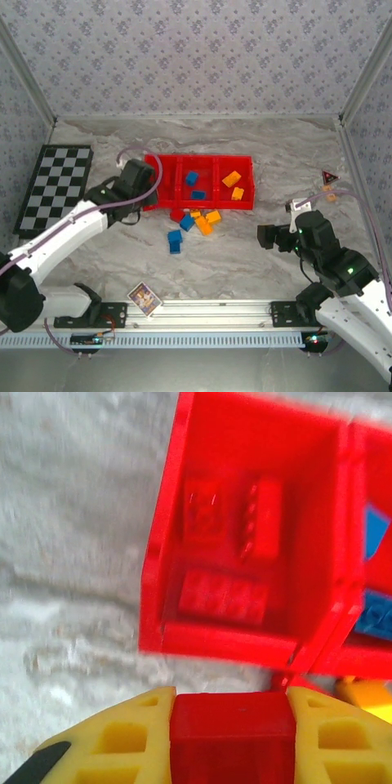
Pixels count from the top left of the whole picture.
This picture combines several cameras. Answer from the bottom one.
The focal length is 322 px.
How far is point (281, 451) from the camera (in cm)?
24.6
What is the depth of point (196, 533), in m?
0.250
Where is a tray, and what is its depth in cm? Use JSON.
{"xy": [214, 644], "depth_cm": 20.8}
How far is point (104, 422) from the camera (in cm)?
27.4
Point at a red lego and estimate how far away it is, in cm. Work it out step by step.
Location: (232, 742)
Opposite edges: (170, 737), (294, 737)
Apparent size = 294 - 170 = 124 px
True size ≈ 2.5 cm
Depth = focal length * true size / apparent size = 322 * 2.5 / 124 = 6.5 cm
